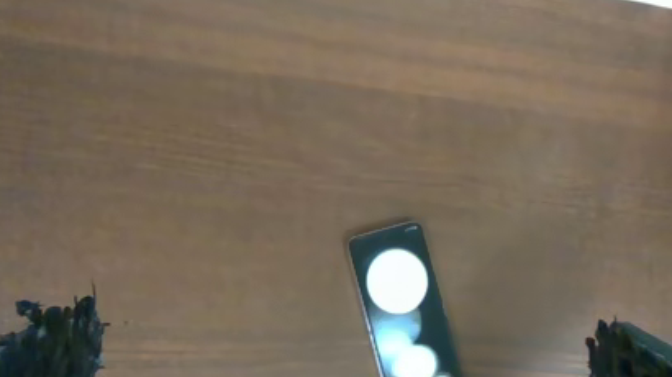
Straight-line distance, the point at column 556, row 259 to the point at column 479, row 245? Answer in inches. 3
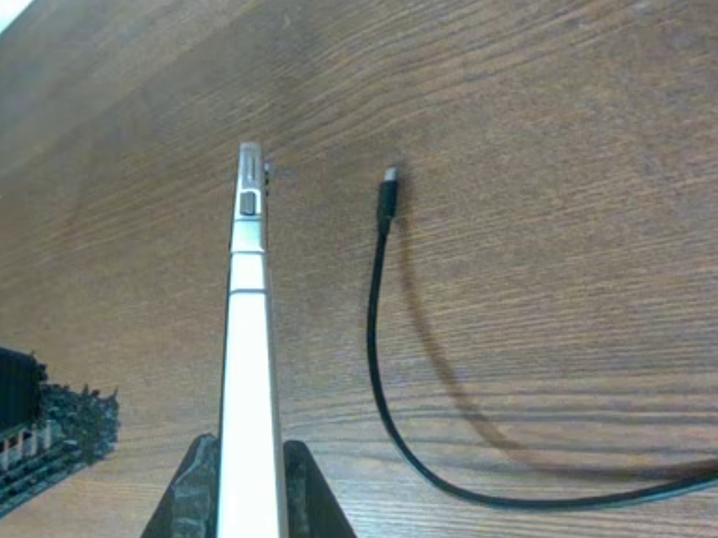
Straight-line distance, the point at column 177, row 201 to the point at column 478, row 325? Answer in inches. 9
